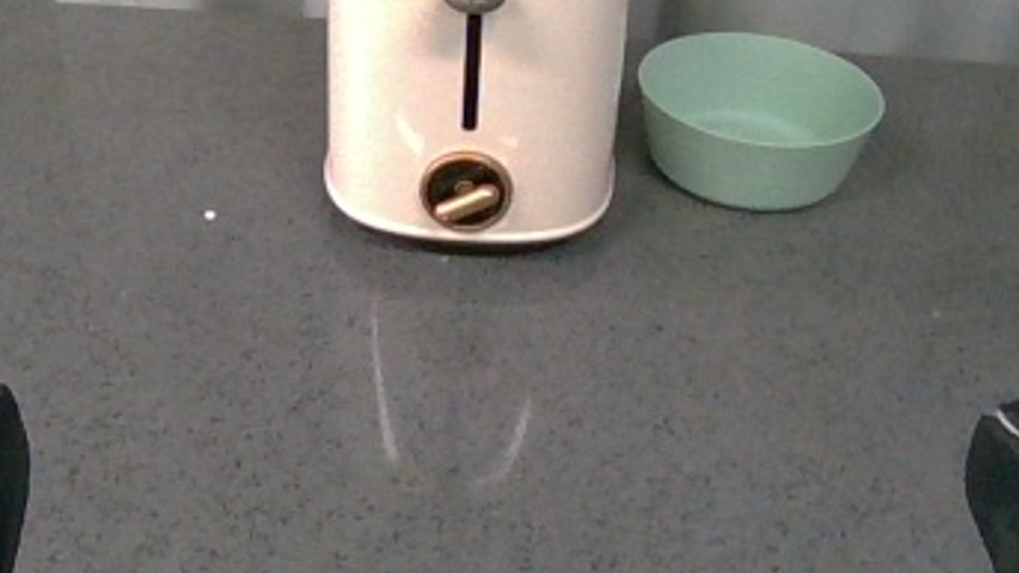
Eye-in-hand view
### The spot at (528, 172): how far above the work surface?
~6 centimetres

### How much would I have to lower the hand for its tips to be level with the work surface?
~24 centimetres

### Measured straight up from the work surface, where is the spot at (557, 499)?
~0 centimetres

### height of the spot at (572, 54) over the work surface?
~11 centimetres

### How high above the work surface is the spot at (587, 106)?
~8 centimetres

